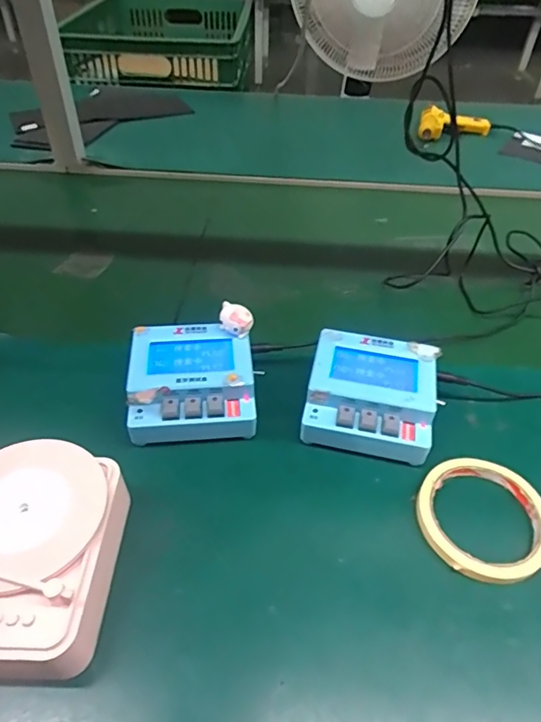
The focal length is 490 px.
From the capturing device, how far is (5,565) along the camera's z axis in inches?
11.18

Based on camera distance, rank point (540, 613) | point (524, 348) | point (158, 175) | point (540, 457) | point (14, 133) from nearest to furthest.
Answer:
1. point (540, 613)
2. point (540, 457)
3. point (524, 348)
4. point (158, 175)
5. point (14, 133)

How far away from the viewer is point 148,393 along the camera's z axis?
0.383 m

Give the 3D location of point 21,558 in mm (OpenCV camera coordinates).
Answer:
(-146, 115, 288)

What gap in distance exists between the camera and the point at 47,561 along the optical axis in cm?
28.6

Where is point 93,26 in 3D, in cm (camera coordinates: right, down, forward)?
(-52.4, -98.9, 145.6)

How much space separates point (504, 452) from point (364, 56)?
45.23 inches

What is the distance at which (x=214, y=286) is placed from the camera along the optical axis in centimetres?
57.9

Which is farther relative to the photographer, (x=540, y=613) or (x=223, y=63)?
(x=223, y=63)

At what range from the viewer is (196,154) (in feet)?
3.458

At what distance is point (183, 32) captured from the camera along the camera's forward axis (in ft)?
5.466

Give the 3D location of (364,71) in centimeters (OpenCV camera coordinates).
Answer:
(23.8, -73.1, 124.1)

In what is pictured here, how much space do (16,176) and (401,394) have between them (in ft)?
2.321

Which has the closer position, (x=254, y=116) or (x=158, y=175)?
(x=158, y=175)

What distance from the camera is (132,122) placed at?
89.3cm

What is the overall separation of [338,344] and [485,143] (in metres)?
0.734

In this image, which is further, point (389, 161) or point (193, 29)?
point (193, 29)

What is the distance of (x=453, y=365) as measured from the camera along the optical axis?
46.9cm

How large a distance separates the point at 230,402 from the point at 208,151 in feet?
2.730

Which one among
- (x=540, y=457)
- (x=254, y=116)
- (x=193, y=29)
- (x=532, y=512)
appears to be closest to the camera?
(x=532, y=512)

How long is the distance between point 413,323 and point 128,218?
52.4 centimetres

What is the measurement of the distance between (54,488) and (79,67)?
1.186 meters

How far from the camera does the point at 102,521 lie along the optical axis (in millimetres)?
308
